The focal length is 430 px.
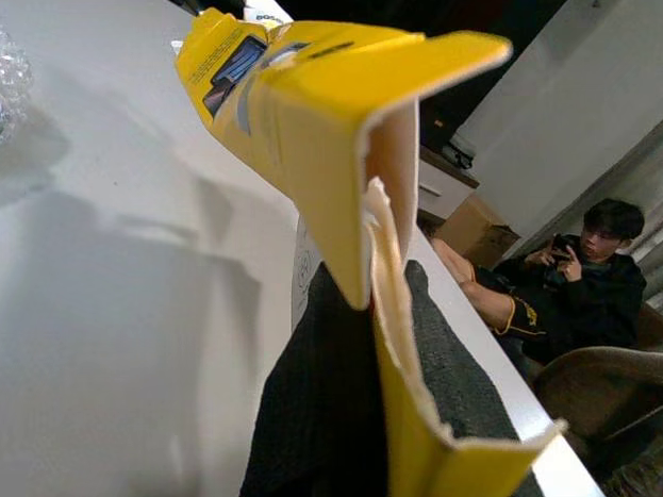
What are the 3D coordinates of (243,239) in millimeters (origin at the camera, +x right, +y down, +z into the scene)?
(-59, -6, 287)

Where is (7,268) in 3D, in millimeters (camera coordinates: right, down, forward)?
(-132, 8, 174)

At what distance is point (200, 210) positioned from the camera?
11.21 inches

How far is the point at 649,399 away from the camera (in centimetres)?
101.5

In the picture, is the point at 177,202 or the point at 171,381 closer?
the point at 171,381

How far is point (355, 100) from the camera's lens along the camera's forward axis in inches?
2.69

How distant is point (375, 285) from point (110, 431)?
0.133 metres

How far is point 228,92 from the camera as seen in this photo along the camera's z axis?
155 mm

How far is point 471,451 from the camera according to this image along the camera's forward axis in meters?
0.056

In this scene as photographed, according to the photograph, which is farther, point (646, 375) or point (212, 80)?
point (646, 375)

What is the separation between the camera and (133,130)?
308mm

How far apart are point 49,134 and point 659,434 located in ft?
4.037

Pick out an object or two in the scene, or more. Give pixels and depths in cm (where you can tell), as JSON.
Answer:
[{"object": "person", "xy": [566, 292]}, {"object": "yellow carton", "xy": [343, 121], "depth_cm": 6.8}]

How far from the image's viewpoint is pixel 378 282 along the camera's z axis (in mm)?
70

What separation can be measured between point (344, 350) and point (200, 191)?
0.258 m

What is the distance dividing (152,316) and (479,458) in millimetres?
178

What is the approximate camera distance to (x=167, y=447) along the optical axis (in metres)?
0.161
